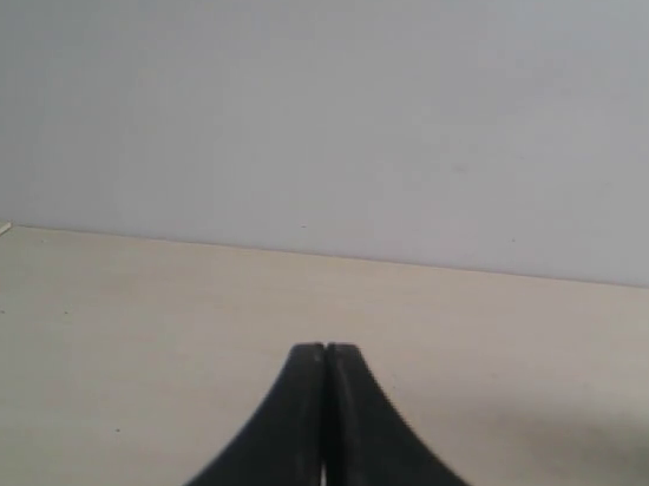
**Using depth, how far is point (99, 374) from point (418, 419)? Tell me briefly.**
The segment joining point (99, 374) and point (418, 419) has a length of 25.2 centimeters.

**Depth check: is point (361, 80) in front of point (371, 356) from the camera's point of view?**
No

**Point (492, 78) nearer to the lens than point (418, 419)?**
No

**Compute the depth of point (99, 374) in camera coordinates. Tell me briefly.**
Looking through the camera, point (99, 374) is about 46.5 centimeters away.

**From this vantage point, how far off is point (356, 24)? Tell me briefly.**
Point (356, 24) lies at roughly 57.8 centimeters from the camera.

**What distance separates point (118, 149) from the camera? Tell me briefly.**
The estimated depth of point (118, 149) from the camera is 65.5 centimeters.

